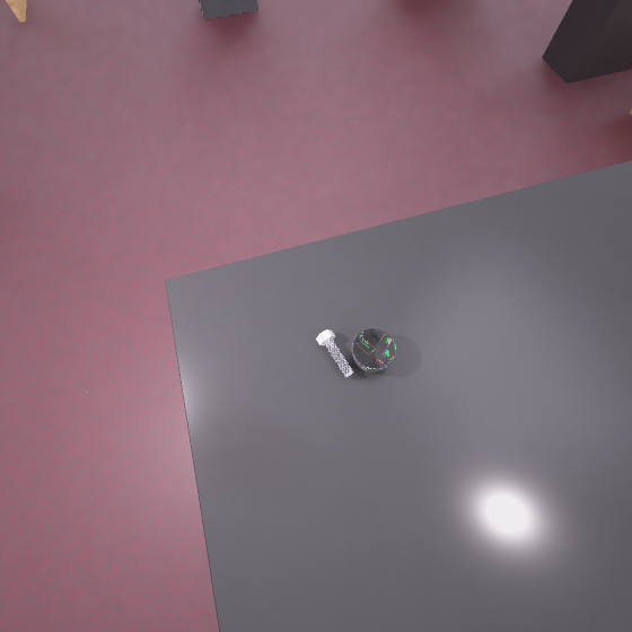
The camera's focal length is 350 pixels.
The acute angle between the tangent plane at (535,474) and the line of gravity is 90 deg.
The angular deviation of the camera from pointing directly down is 25 deg.
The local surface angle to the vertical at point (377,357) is 90 deg.
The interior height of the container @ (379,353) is 29 mm.
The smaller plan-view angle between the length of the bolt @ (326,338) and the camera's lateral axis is 59 deg.
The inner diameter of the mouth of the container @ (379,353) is 64 mm.
